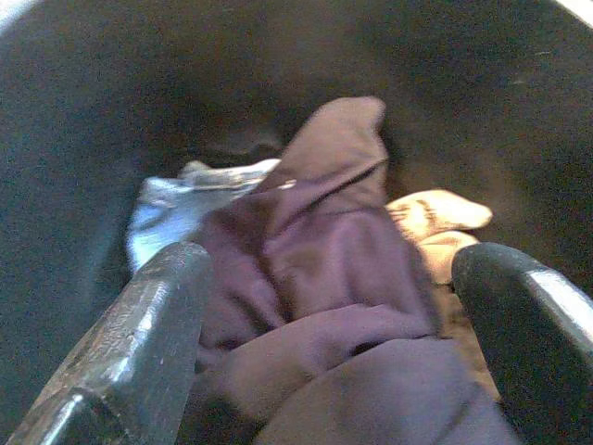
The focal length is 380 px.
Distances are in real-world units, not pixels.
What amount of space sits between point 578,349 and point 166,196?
0.946 feet

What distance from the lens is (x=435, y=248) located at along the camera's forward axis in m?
0.26

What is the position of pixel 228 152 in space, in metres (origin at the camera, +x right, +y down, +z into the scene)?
(-0.061, -0.060, 0.322)

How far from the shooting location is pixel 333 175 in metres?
0.28

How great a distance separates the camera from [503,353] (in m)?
0.08

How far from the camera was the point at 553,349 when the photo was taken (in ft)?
0.21

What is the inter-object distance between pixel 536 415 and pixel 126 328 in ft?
0.25

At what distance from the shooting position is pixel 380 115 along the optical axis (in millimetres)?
272

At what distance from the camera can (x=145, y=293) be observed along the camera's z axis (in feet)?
0.23

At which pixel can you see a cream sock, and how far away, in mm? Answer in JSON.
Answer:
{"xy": [440, 218], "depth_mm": 266}

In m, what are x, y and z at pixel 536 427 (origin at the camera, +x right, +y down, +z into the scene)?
(0.044, 0.038, 0.070)

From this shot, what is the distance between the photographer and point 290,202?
269 mm

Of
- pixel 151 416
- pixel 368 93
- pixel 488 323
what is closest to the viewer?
pixel 151 416

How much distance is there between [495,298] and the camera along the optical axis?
0.08 metres

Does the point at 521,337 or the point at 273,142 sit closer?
the point at 521,337

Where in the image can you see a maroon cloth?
(324, 279)

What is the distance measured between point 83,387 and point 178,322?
21 mm

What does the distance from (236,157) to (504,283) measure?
0.900ft

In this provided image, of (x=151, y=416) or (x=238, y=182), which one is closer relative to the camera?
(x=151, y=416)
